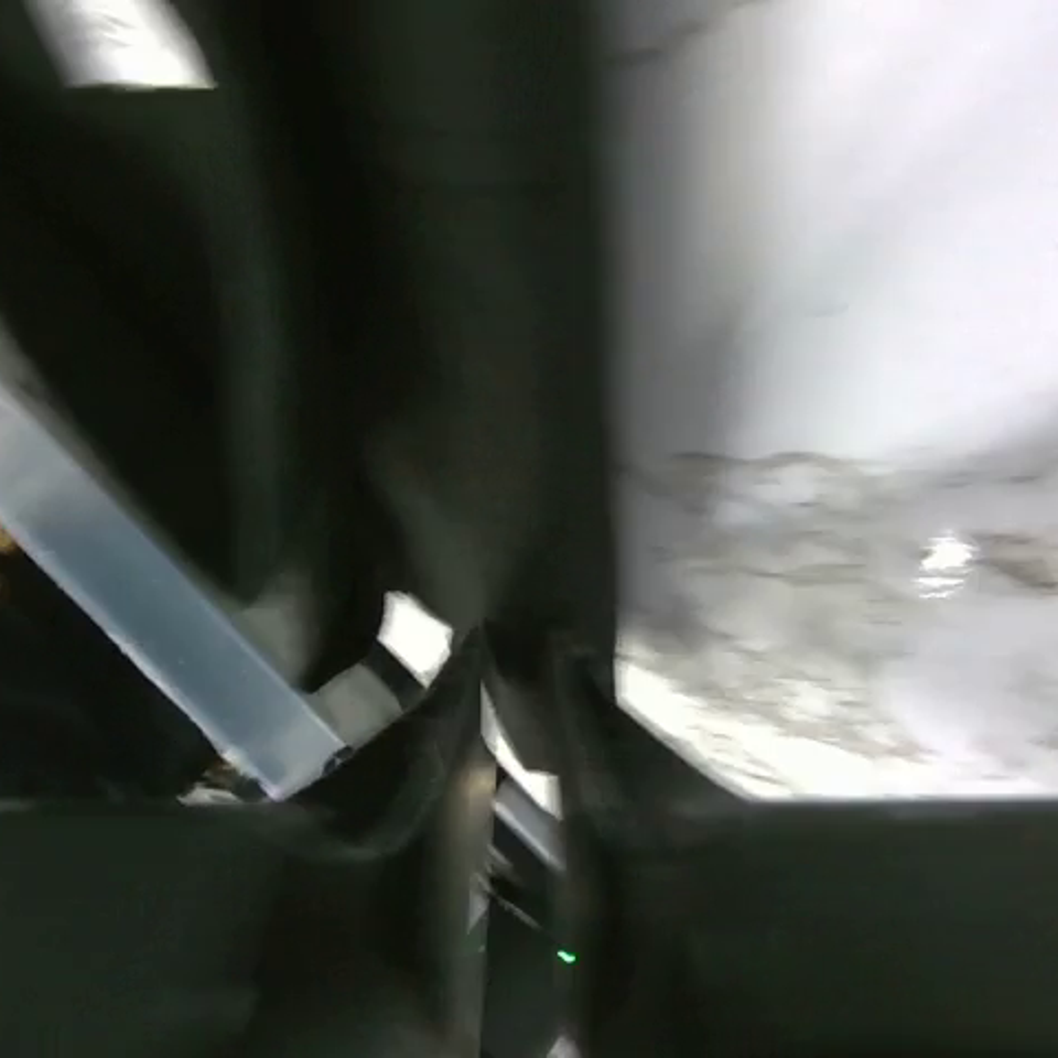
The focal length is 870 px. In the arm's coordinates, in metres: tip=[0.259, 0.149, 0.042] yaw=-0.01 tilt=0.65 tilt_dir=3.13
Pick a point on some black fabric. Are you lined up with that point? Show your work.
Black fabric: at (463, 397)
Going straight down, the gripper lands at: (617, 538)
Offset right in the picture: about -0.030 m
Offset up in the picture: about 0.024 m
Picture right, in the arm's axes = (cos(yaw), sin(yaw)) = (cos(-0.01), sin(-0.01)) = (1.000, -0.010)
Picture up, in the arm's axes = (-sin(yaw), cos(yaw)) = (0.010, 1.000)
Move = offset right * picture right + offset up * picture up = -0.030 * (1.000, -0.010) + 0.024 * (0.010, 1.000) = (-0.030, 0.024) m
Target = tip + move = (0.259, 0.149) + (-0.030, 0.024) = (0.229, 0.173) m
Length of the move = sqrt((-0.030)^2 + 0.024^2) = 0.038 m
Lined up (within 0.02 m)? 0.038 >= 0.02, so no
